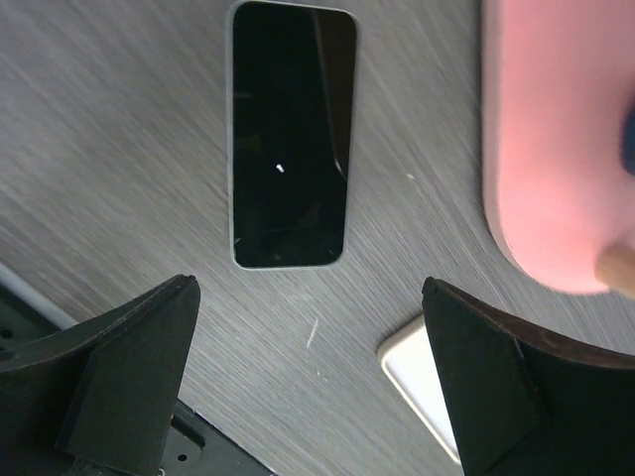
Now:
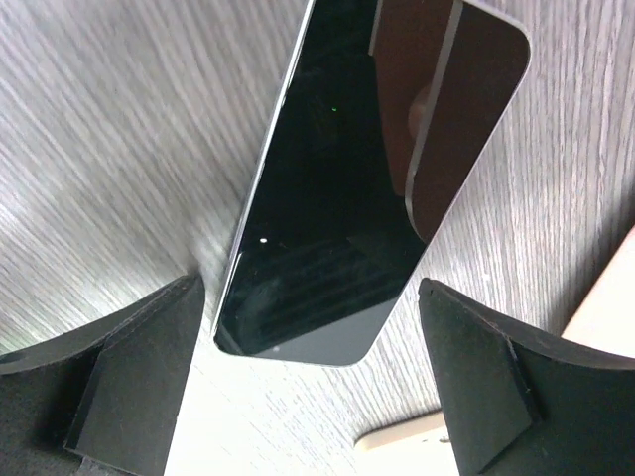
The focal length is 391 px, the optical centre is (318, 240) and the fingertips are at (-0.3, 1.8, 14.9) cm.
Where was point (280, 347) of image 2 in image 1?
[279, 255]
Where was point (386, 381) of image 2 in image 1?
[377, 285]
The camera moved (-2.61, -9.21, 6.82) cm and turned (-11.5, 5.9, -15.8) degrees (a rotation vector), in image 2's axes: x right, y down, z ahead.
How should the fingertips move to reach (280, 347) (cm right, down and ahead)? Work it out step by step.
Match in image 1: (279, 255)
Lens distortion: small
With the camera's turn undone = (279, 255) rotated by (11.5, -5.9, 15.8) degrees = (246, 159)
Parallax in y = 159 - 347 = -188 px
Pixels from centre = 159 - 240 = -81 px
Depth = (focal length × move down - pixels from centre × move ahead) / parallax = (391 × (-9.21) - (-81) × 6.82) / (-188) = (-3601.11 - (-552.42)) / (-188) = -3048.69 / (-188) = 16.2 cm
Right of the camera = (x - centre x) × depth / focal length = (280 - 318) × 16.2 / 391 = -1.6 cm
Down from the camera = (y - centre y) × depth / focal length = (347 - 240) × 16.2 / 391 = 4.4 cm
Offset = (right, down, depth) - fingertips = (-1.6, 4.4, 16.2) - (-0.3, 1.8, 14.9) = (-1.3, 2.6, 1.3) cm
Is that point where the fingertips would close? no
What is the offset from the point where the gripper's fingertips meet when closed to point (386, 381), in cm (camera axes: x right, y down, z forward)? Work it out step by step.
Match in image 1: (377, 285)
Lens distortion: small
With the camera's turn undone = (377, 285) rotated by (11.5, -5.9, 15.8) degrees = (333, 216)
Parallax in y = 216 - 381 = -165 px
Pixels from centre = 216 - 240 = -24 px
Depth = (focal length × move down - pixels from centre × move ahead) / parallax = (391 × (-9.21) - (-24) × 6.82) / (-165) = (-3601.11 - (-163.68)) / (-165) = -3437.43 / (-165) = 20.8 cm
Right of the camera = (x - centre x) × depth / focal length = (386 - 318) × 20.8 / 391 = 3.6 cm
Down from the camera = (y - centre y) × depth / focal length = (381 - 240) × 20.8 / 391 = 7.5 cm
Offset = (right, down, depth) - fingertips = (3.6, 7.5, 20.8) - (-0.3, 1.8, 14.9) = (3.9, 5.7, 5.9) cm
Is that point where the fingertips would close? no
